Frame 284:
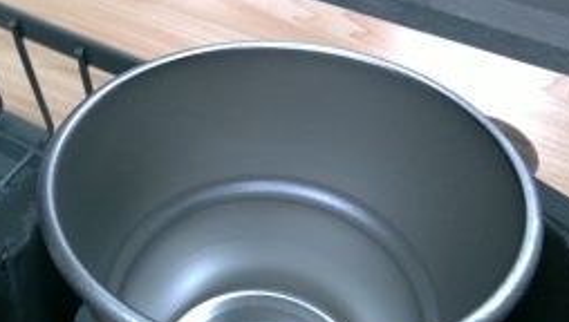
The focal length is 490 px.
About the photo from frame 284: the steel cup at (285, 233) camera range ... 12.0 cm
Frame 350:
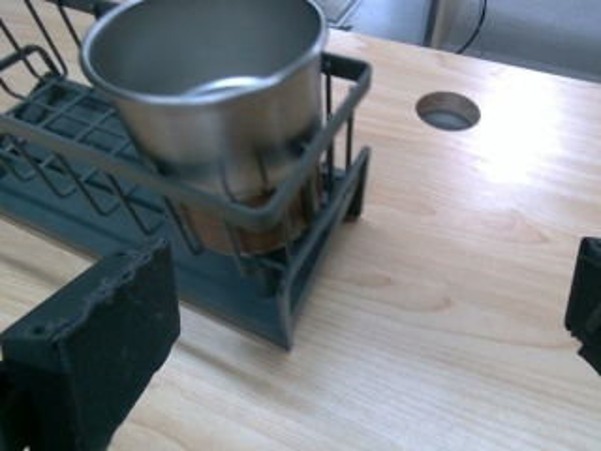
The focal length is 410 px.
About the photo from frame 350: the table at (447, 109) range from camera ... 32.8 cm
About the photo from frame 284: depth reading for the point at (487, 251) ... 8.1 cm
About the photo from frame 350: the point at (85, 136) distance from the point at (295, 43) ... 14.6 cm
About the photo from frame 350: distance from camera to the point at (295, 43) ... 16.2 cm
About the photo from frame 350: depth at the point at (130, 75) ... 15.8 cm
